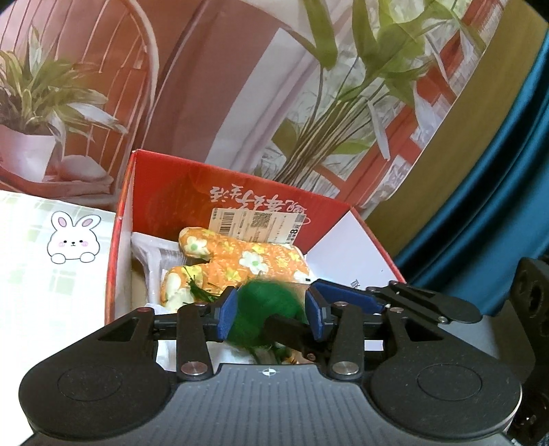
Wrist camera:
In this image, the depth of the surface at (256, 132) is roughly 401 millimetres.
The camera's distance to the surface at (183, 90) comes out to 303 millimetres.
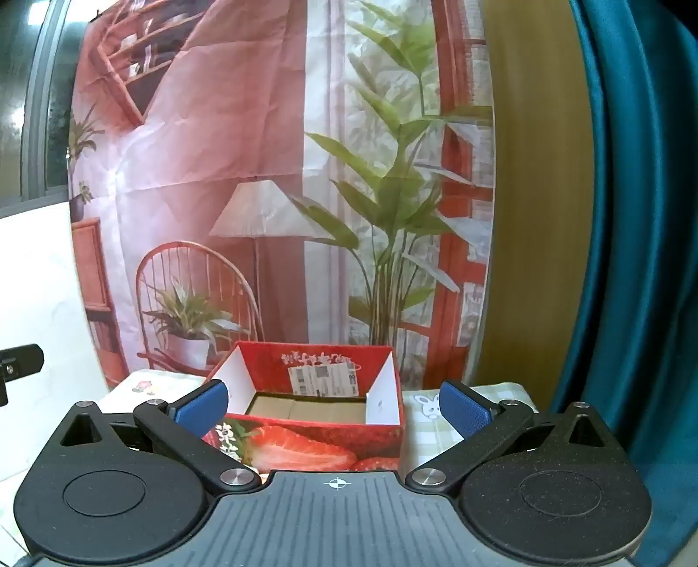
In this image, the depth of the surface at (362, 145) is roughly 587 millimetres.
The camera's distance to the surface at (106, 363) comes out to 953 millimetres.
